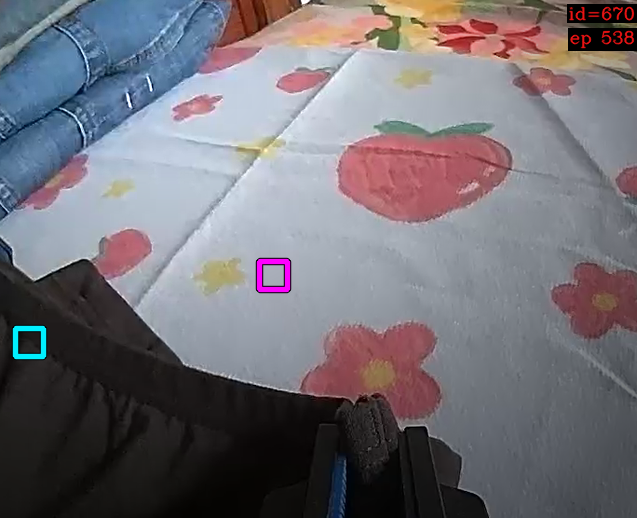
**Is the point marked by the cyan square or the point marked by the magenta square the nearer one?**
point marked by the cyan square

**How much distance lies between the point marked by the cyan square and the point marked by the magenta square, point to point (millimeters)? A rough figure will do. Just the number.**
94

